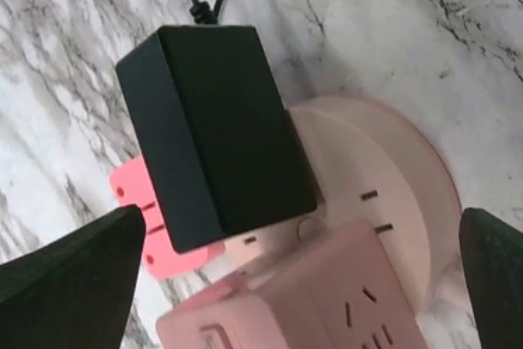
- Would shifting the black power adapter a little to the left in the picture bring it closer to the pink cube socket there?
- no
- To swap the places of the black power adapter and the pink cube socket, which way in the image must the black power adapter move, right or left?
- right
